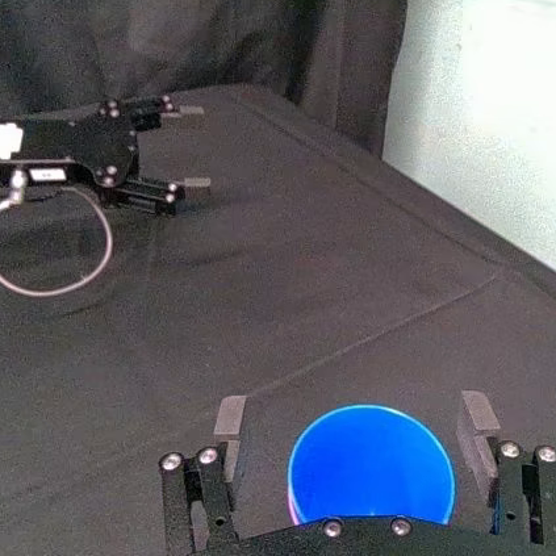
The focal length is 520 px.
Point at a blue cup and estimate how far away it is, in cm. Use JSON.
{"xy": [366, 460], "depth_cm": 24.0}
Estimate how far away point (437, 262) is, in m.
0.46
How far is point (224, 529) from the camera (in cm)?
13.6
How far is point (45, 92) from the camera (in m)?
0.72
